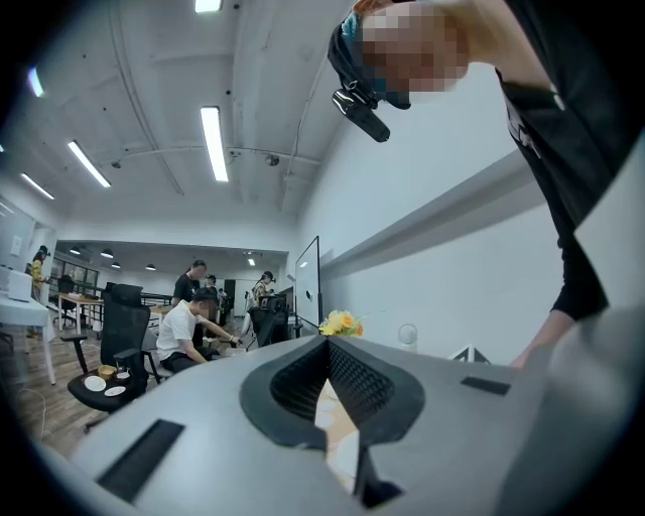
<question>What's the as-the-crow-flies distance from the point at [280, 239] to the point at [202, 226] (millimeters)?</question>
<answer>roughly 1769 millimeters</answer>
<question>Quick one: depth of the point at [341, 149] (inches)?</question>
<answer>roughly 57.6 inches</answer>
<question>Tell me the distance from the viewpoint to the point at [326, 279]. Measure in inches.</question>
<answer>roughly 81.6 inches</answer>
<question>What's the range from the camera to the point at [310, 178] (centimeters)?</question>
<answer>roughly 244.0 centimeters</answer>
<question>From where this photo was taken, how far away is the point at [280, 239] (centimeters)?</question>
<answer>roughly 324.5 centimeters</answer>
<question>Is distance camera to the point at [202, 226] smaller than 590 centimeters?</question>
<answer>yes</answer>
